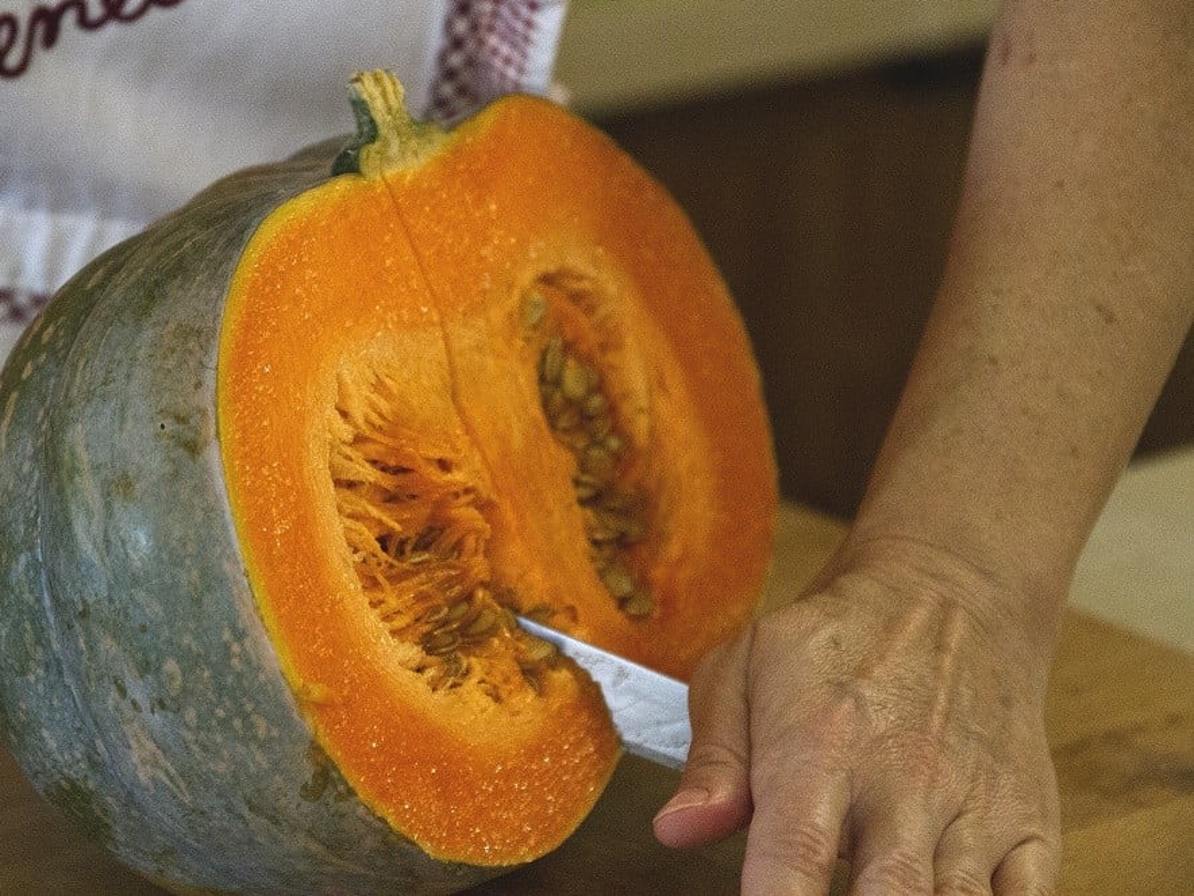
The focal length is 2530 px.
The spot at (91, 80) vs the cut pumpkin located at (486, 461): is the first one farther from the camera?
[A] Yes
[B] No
[A]
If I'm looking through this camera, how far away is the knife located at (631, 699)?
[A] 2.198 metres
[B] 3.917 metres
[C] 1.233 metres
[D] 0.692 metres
[D]
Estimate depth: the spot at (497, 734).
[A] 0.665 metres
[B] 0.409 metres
[A]
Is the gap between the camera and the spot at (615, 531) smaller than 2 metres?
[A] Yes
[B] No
[A]
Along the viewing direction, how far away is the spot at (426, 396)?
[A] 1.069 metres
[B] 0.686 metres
[B]
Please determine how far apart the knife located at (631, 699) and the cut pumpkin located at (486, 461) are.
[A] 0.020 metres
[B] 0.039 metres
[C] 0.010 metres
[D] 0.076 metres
[D]
